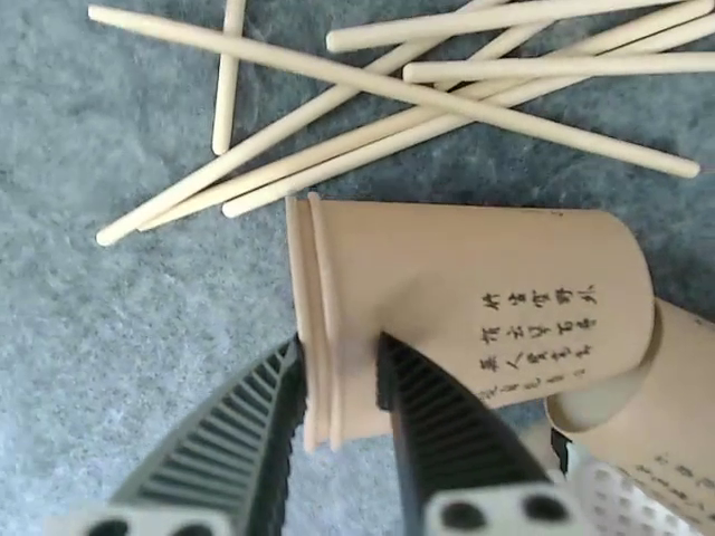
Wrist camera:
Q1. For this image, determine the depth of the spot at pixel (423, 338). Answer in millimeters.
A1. 126 millimeters

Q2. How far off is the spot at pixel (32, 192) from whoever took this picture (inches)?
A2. 6.8 inches

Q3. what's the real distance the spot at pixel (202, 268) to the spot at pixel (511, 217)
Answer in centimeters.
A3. 10.7 centimeters

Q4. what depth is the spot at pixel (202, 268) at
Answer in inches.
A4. 7.1 inches

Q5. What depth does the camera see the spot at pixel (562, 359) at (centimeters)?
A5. 13.5 centimeters

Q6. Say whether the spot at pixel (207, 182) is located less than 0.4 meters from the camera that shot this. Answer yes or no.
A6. Yes

